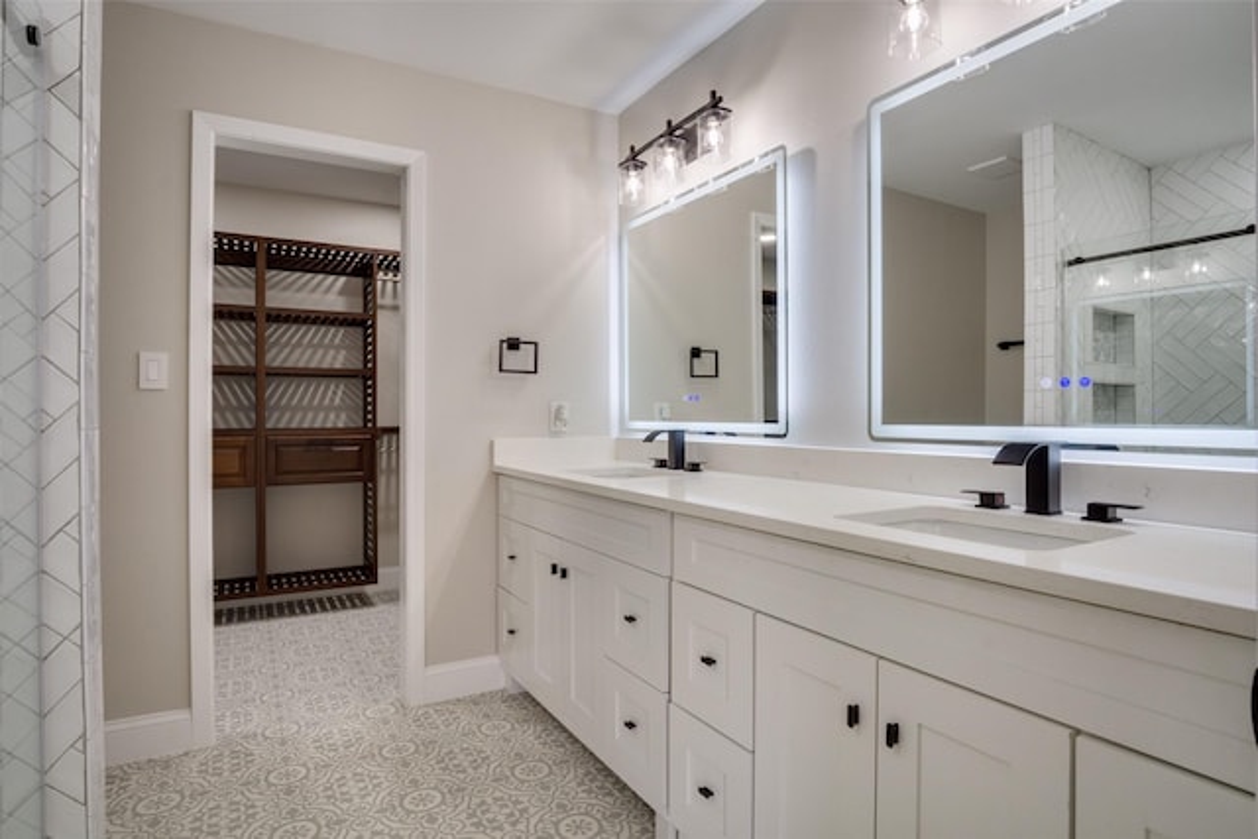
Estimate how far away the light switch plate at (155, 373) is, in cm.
215.2
